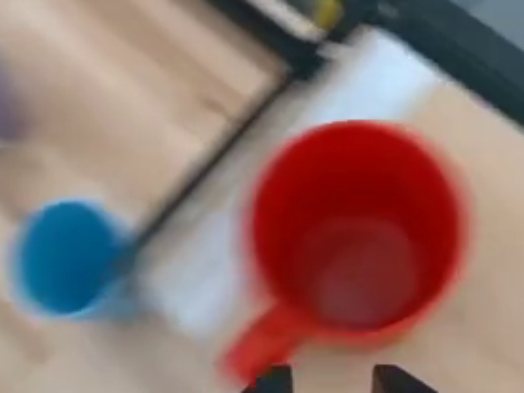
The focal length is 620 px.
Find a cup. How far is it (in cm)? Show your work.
Location: (73, 238)
Endpoints: (74, 200), (74, 318)
Span in pixels = 318 - 200 = 118 px
True span ≈ 8.0 cm
Depth = focal length · true span / span in pixels = 620 · 8.0 / 118 = 42.0 cm
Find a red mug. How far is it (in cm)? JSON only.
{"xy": [355, 211], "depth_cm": 32.5}
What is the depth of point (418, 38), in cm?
93.2
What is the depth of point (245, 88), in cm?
52.8
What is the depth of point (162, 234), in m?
0.504
